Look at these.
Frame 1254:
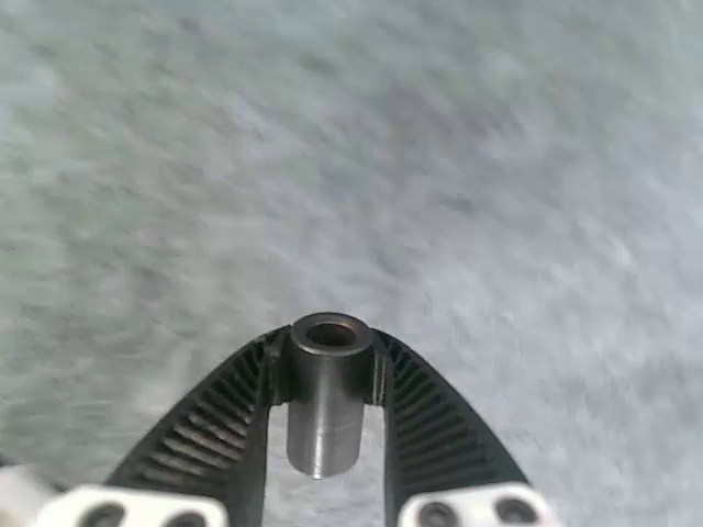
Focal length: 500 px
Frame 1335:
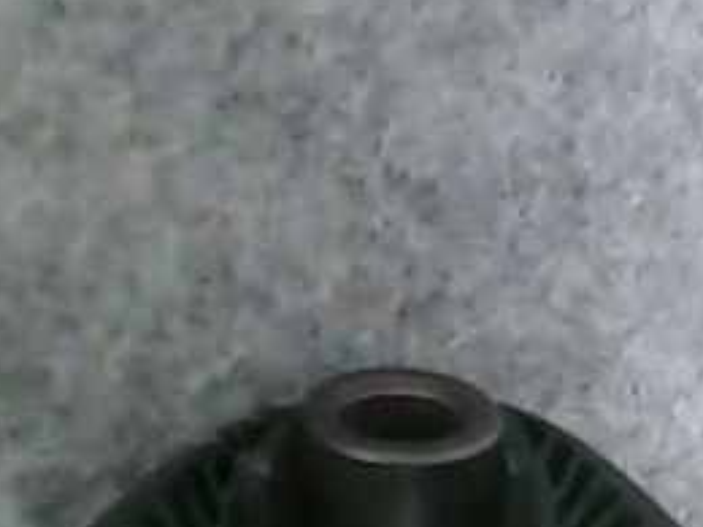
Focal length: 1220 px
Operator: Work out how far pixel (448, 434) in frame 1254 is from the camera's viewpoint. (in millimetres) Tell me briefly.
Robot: It's about 93 millimetres away.
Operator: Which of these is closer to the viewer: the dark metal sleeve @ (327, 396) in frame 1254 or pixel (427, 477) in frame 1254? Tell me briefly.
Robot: That's pixel (427, 477) in frame 1254.
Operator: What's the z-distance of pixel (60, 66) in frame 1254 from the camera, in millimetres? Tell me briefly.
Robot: Close to 147 millimetres.
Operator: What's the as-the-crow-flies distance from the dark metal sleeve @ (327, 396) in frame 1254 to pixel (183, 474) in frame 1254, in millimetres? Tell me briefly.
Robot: 41 millimetres
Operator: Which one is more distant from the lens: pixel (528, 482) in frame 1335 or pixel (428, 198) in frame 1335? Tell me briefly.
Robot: Probably pixel (428, 198) in frame 1335.
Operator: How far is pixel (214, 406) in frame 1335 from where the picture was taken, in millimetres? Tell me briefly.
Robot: The depth is 141 millimetres.
